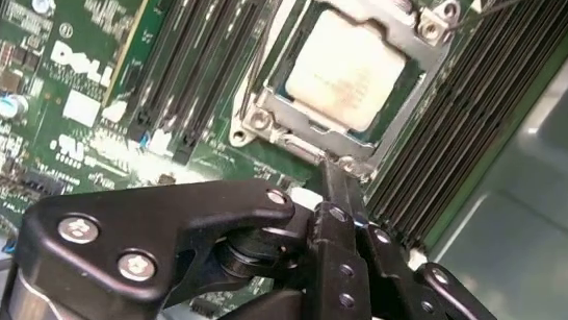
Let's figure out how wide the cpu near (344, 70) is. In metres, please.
0.04
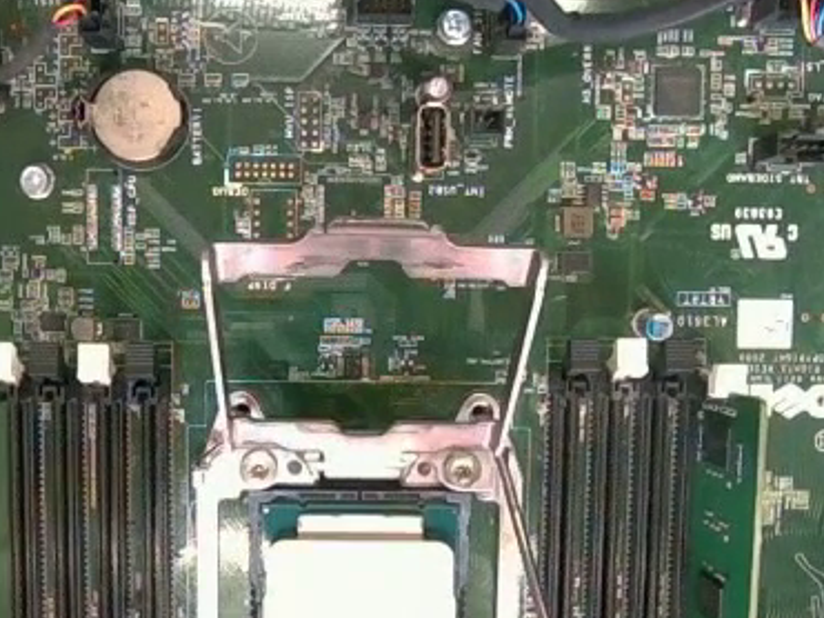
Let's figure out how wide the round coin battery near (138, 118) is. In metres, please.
0.02
